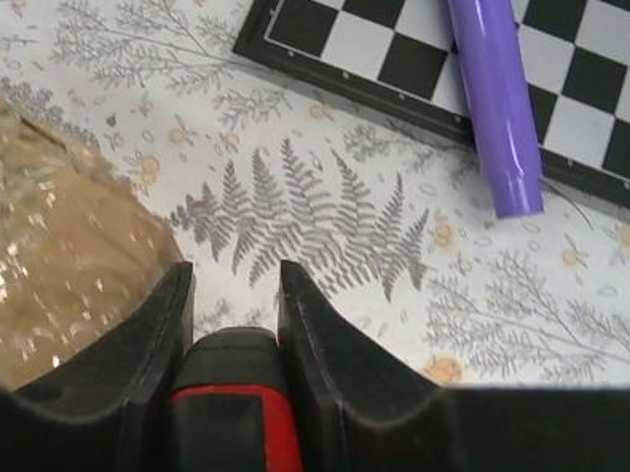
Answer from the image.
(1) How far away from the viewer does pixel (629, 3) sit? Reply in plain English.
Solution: 40.7 cm from the camera.
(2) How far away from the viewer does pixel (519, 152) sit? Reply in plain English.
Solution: 34.9 cm from the camera.
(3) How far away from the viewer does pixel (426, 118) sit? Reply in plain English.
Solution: 37.8 cm from the camera.
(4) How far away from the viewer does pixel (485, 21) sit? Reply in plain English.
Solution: 35.5 cm from the camera.
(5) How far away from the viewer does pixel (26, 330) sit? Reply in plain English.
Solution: 14.6 cm from the camera.
